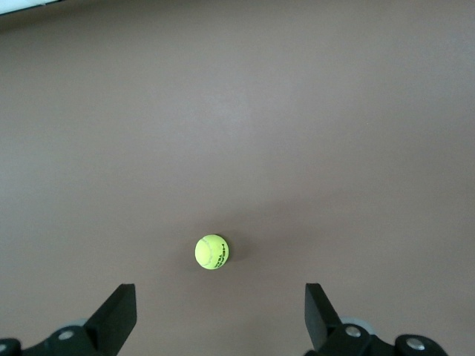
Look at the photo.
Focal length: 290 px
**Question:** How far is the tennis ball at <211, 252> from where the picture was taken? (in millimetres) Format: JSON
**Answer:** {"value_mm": 544}

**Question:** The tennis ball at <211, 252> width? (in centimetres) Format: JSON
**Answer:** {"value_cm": 6.7}

